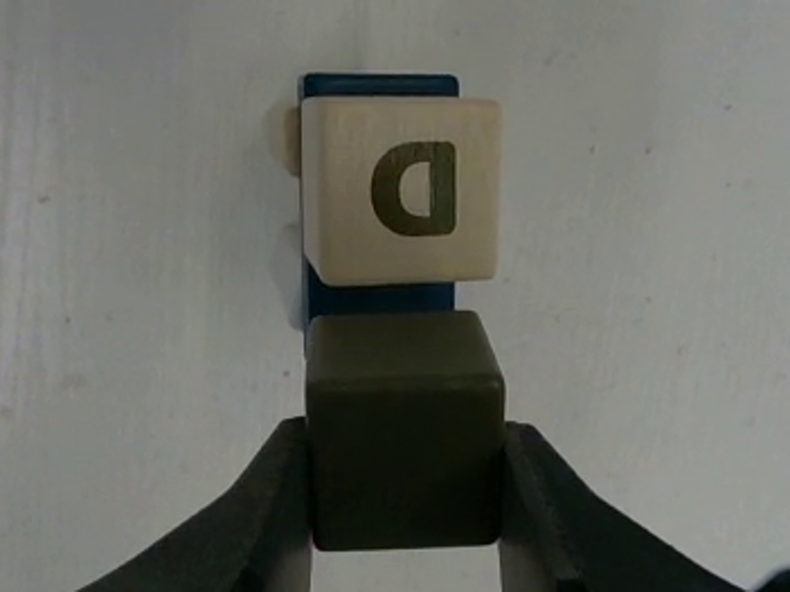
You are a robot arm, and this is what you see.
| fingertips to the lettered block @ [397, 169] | 4.2 cm |
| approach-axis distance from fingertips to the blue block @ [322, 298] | 2.3 cm |
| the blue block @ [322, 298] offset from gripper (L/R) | left 1.7 cm |
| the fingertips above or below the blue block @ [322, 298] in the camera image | below |
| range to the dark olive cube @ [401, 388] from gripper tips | 2.2 cm |
